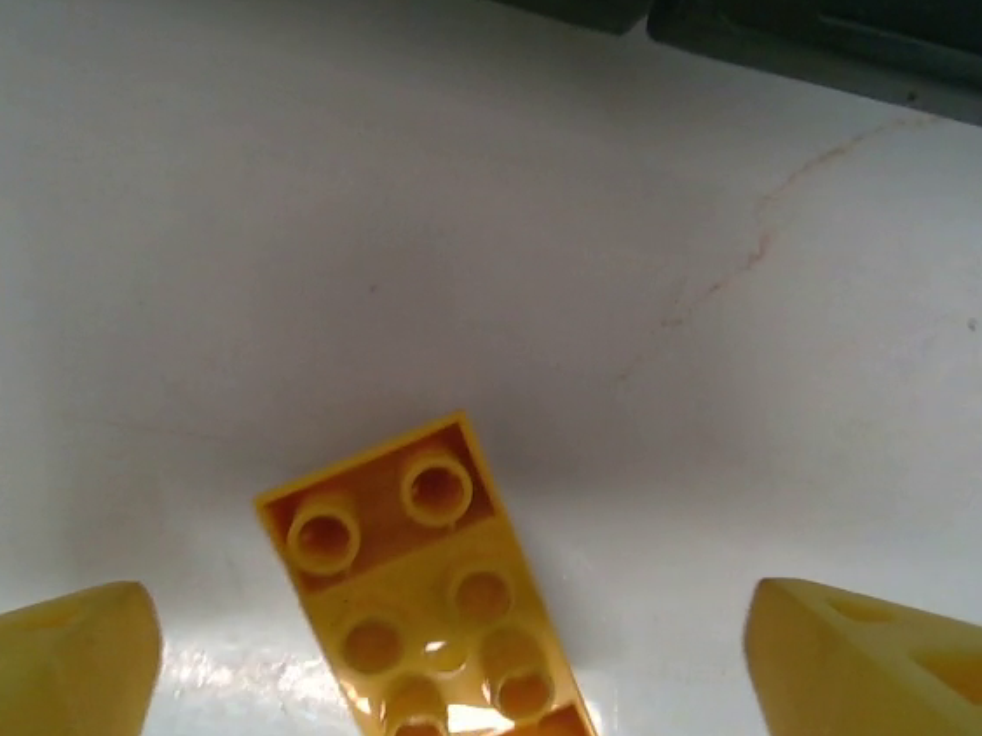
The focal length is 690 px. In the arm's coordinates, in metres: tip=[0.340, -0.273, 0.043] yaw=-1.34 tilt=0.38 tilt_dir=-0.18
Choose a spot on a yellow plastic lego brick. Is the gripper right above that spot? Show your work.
Yellow plastic lego brick: pixel (424, 614)
Spot straight below the gripper: (448, 611)
Error right in the image ≈ -0.003 m
Error up in the image ≈ 0.000 m
Image right, in the arm's axes = (cos(yaw), sin(yaw)) = (cos(-1.34), sin(-1.34)) = (0.229, -0.973)
Image up, in the arm's axes = (-sin(yaw), cos(yaw)) = (0.973, 0.229)
Move = error right · image right + error up · image up = -0.003 · (0.229, -0.973) + 0.000 · (0.973, 0.229) = (-0.001, 0.003) m
New position = tip + move = (0.340, -0.273) + (-0.001, 0.003) = (0.339, -0.270) m
Distance to move = √((-0.001)² + 0.003²) = 0.003 m
Lined up (within 0.02 m)? 0.003 < 0.02, so yes
